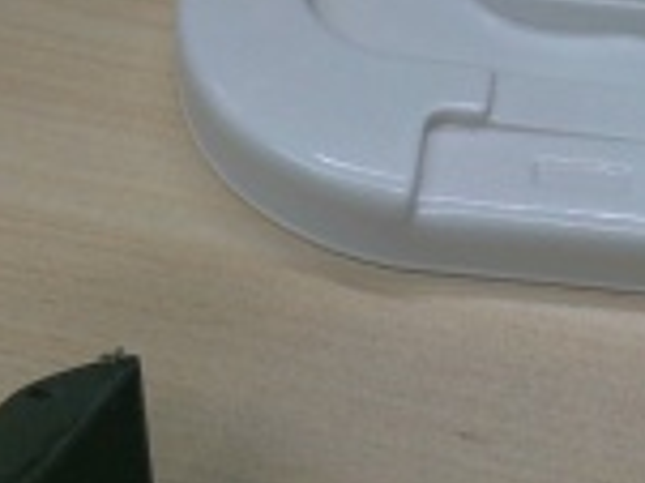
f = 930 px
farther object (the surface at 160,250 | the surface at 638,446): the surface at 160,250
the surface at 587,237 depth from viewpoint: 4.2 inches
depth at the surface at 634,203: 4.2 inches
the surface at 407,138 depth (from camera): 4.5 inches
